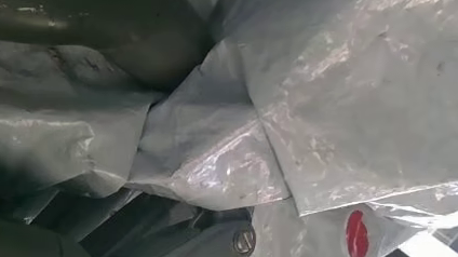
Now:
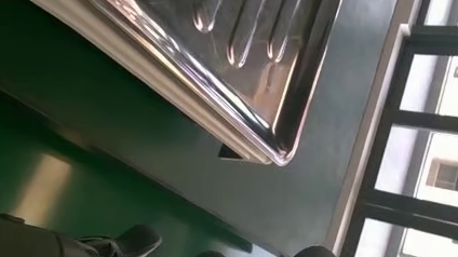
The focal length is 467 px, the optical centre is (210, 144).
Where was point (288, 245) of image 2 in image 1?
hidden
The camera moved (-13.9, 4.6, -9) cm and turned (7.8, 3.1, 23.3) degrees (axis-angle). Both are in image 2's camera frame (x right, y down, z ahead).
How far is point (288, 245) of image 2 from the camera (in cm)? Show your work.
In image 1: hidden, so can't triangulate
Depth by eye: about 56.8 cm
